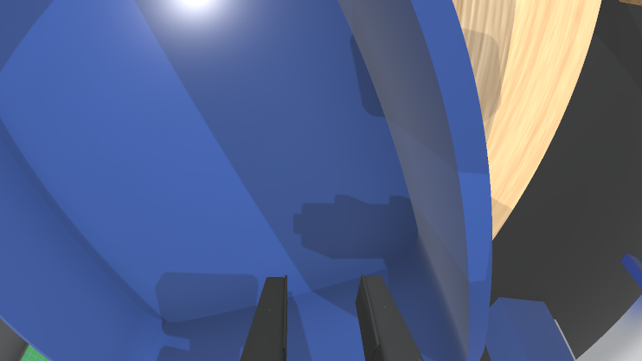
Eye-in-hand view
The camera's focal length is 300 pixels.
Operator: Approach-axis distance from fingertips to the bin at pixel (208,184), please.
Options: 7.3 cm | 4.3 cm | 12.5 cm
Robot: 7.3 cm
Operator: How far forward is the spot at pixel (519,84), measured from the fingertips along where the gripper points?
Options: 3.8 cm | 13.0 cm | 7.0 cm | 2.0 cm
Robot: 7.0 cm
Operator: how far till the fingertips are even with the spot at pixel (16,264)
Options: 1.4 cm | 0.3 cm | 2.7 cm | 0.7 cm
Robot: 2.7 cm
Operator: How far do I shift left or right to line up with the bin?
Options: 5.4 cm to the right | 5.4 cm to the left
Robot: 5.4 cm to the left
